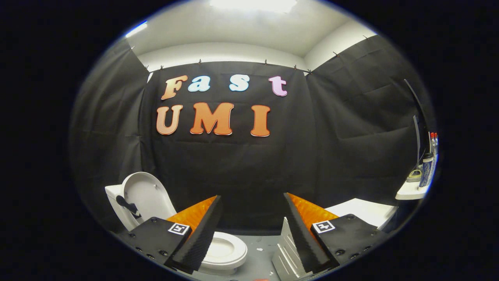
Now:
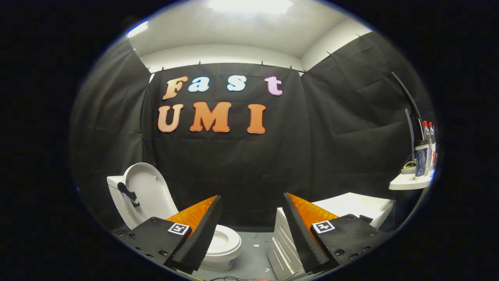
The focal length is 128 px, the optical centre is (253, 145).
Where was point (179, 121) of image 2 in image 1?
[179, 123]
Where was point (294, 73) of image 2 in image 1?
[299, 73]
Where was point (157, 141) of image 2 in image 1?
[156, 143]
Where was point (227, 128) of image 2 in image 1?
[229, 131]
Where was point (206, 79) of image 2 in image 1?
[207, 78]
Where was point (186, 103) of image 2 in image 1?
[186, 104]
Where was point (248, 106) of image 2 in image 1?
[252, 107]
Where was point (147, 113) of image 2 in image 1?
[145, 114]
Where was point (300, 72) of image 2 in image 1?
[305, 72]
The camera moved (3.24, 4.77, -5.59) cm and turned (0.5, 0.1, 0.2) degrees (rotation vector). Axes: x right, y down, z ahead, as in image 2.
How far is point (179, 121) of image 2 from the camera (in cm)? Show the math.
Match in image 1: (179, 123)
Lens distortion: too large to triangulate
Estimated depth ≈ 112.1 cm
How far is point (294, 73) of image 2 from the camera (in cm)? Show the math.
Match in image 1: (299, 73)
Lens distortion: too large to triangulate
Estimated depth ≈ 136.1 cm
